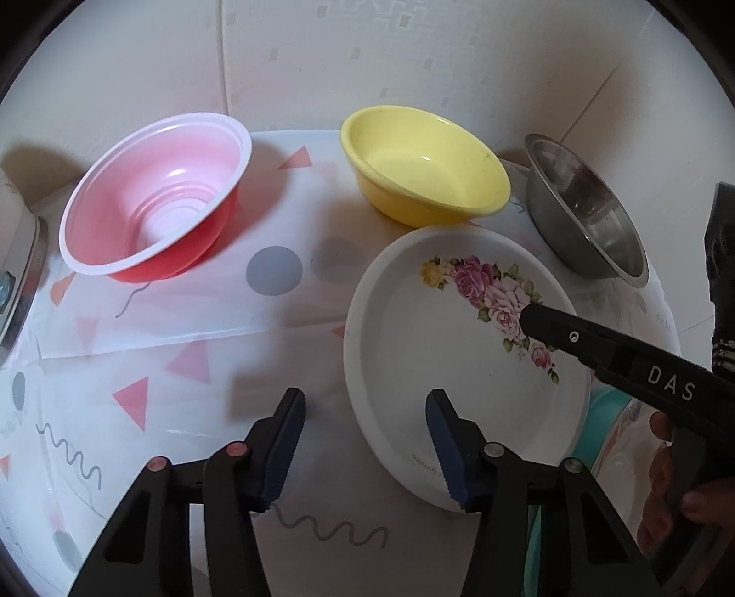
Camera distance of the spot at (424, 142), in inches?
7.3 inches

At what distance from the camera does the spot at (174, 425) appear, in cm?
11.0 centimetres

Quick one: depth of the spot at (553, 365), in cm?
15.2 centimetres

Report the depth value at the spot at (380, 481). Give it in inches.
4.7 inches

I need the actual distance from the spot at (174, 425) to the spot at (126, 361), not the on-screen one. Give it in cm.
5.0 centimetres

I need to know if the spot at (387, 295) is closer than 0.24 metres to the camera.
yes

